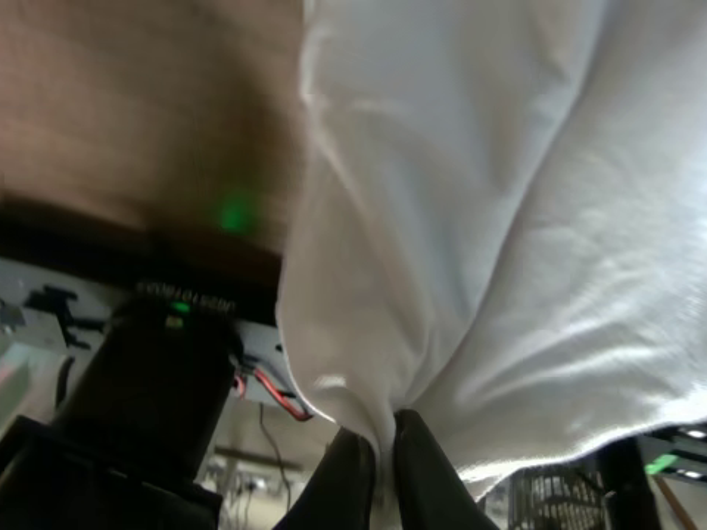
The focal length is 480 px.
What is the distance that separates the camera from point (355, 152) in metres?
0.178

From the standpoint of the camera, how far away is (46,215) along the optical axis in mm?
238

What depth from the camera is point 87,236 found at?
244 millimetres

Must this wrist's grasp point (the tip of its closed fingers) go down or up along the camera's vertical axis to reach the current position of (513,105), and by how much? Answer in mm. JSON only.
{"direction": "up", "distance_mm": 88}

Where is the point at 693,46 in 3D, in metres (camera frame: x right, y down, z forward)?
(0.105, -0.068, 0.140)

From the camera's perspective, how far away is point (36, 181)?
22.5 centimetres

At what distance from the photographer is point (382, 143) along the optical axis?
0.573 ft

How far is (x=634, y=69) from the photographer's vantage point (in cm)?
14.7

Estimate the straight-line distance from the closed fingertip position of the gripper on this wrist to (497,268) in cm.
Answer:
11.9

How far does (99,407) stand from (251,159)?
0.123 metres

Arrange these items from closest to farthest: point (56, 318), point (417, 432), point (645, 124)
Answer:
point (417, 432) < point (645, 124) < point (56, 318)

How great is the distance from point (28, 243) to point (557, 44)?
0.239 m

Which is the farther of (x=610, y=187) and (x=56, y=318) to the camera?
(x=56, y=318)

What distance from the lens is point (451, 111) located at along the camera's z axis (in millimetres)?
164

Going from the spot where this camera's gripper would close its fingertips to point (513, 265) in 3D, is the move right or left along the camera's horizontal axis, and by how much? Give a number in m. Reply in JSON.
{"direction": "right", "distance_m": 0.061}

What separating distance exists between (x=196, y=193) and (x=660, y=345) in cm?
21.7

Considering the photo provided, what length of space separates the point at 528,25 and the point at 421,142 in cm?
5.0

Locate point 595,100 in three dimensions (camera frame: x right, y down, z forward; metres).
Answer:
(0.082, -0.055, 0.155)

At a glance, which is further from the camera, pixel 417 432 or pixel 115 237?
pixel 115 237

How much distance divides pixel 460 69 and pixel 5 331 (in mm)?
226

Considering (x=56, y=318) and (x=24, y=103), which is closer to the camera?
(x=24, y=103)

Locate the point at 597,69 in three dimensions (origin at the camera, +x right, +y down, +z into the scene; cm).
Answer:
(7.9, -6.4, 15.0)

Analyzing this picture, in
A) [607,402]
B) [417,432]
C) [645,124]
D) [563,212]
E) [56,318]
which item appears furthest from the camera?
[56,318]

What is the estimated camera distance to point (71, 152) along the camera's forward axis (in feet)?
0.687

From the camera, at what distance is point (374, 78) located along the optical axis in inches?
6.39

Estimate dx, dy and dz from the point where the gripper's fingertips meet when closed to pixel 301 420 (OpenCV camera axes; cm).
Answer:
(-3.2, 4.6, 15.4)

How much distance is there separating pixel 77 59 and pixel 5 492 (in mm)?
154
